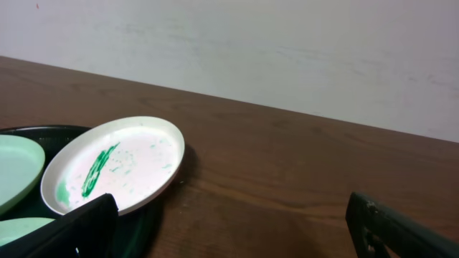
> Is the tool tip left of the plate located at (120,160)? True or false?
False
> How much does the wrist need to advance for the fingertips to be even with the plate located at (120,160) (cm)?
About 21.0 cm
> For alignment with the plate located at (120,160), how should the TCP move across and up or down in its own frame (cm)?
Left 15.5 cm / down 11.0 cm
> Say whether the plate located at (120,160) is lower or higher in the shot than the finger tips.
Higher
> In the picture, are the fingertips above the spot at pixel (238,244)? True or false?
True
